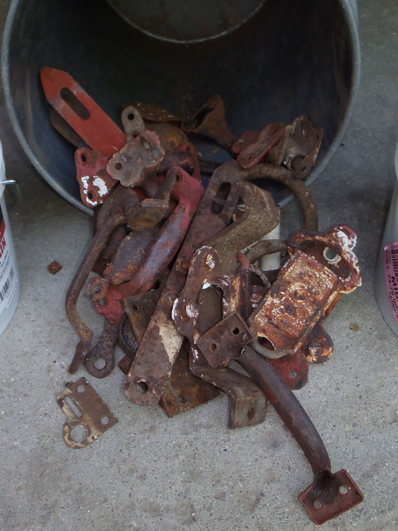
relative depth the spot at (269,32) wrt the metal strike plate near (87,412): 6 inches.
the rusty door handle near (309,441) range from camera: 28 inches.
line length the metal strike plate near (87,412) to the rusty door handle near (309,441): 9 inches.
